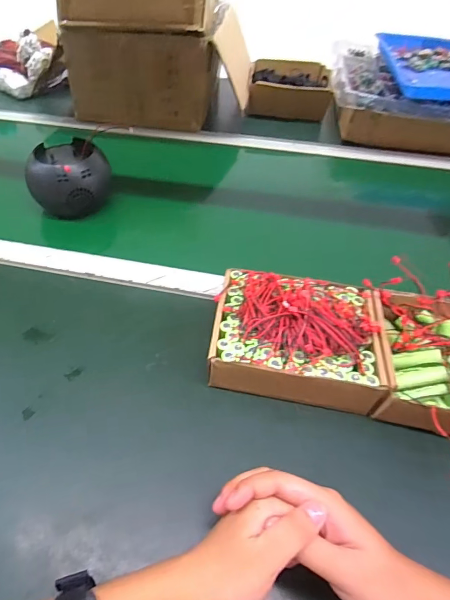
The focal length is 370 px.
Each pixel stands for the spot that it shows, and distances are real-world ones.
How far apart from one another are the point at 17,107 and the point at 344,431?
41.54 inches

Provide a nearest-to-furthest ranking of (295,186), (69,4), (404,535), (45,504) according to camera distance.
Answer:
(45,504) → (404,535) → (69,4) → (295,186)

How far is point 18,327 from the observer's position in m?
0.419

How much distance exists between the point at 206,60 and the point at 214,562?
0.813 metres

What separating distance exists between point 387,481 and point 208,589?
21.8cm

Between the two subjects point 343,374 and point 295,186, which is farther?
point 295,186

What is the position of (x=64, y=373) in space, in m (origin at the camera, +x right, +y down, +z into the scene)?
(-0.180, 0.082, 0.387)

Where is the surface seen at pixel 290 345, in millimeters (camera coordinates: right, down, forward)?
(59, 45, 377)

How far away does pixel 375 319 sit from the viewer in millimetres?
422

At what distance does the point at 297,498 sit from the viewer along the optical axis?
26.7 cm

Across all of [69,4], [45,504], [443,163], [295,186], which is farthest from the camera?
[295,186]

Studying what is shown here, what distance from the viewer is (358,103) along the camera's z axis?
78.6cm

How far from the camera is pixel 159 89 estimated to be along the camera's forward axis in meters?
0.769

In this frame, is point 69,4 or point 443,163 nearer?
point 69,4

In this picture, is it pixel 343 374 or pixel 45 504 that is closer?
pixel 45 504

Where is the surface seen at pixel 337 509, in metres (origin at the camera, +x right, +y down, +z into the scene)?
(0.073, 0.142, 0.265)

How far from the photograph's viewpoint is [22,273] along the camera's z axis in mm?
480

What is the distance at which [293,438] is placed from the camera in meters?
0.387

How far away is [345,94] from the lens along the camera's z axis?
0.777m

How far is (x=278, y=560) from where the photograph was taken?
24.3cm

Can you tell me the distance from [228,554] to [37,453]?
0.199 meters

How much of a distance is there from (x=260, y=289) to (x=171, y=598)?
281 mm

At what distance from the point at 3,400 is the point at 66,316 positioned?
4.81 inches
